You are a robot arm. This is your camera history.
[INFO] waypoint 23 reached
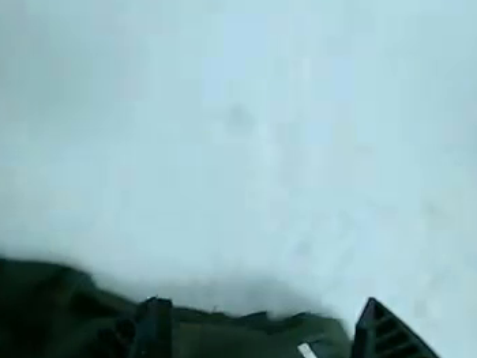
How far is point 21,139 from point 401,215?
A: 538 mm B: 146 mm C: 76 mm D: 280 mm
B: 146 mm
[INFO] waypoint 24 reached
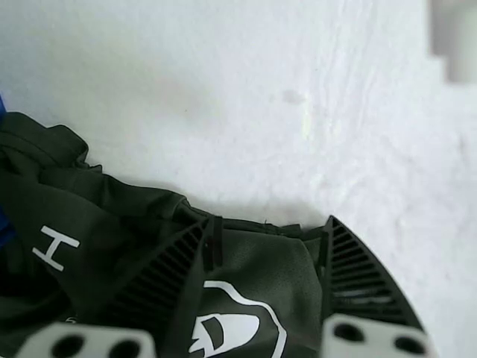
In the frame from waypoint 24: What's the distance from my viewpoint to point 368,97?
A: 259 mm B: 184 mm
B: 184 mm
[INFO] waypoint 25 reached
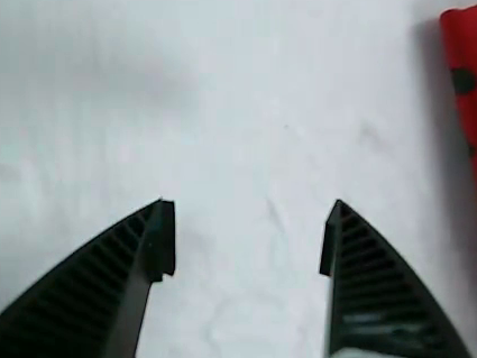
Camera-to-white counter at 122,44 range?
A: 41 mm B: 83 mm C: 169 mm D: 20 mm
C: 169 mm
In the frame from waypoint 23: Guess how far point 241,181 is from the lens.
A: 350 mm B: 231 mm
B: 231 mm
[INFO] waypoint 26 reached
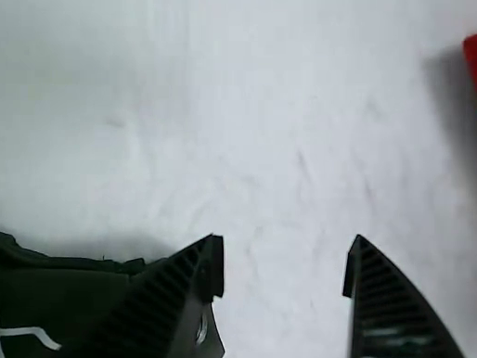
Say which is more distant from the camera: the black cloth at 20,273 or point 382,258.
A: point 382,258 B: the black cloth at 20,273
B: the black cloth at 20,273
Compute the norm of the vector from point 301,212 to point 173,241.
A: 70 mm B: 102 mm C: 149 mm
A: 70 mm
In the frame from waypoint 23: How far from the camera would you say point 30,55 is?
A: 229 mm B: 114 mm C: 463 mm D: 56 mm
A: 229 mm
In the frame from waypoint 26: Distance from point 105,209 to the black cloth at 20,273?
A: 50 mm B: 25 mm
A: 50 mm
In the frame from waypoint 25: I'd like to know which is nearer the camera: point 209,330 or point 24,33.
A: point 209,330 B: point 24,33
B: point 24,33
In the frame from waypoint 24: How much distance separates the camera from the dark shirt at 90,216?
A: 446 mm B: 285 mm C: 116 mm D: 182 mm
D: 182 mm
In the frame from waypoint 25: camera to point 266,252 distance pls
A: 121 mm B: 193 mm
B: 193 mm
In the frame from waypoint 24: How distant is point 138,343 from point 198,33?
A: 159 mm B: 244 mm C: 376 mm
A: 159 mm
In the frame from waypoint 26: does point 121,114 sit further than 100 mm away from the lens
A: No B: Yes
B: Yes
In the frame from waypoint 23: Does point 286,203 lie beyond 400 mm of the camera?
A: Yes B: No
B: No
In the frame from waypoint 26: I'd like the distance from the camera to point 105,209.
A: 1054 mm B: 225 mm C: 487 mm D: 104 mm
B: 225 mm
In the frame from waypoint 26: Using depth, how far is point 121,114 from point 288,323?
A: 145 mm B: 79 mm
A: 145 mm
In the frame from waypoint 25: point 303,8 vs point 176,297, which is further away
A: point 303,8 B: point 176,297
B: point 176,297
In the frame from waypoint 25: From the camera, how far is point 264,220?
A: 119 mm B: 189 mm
B: 189 mm
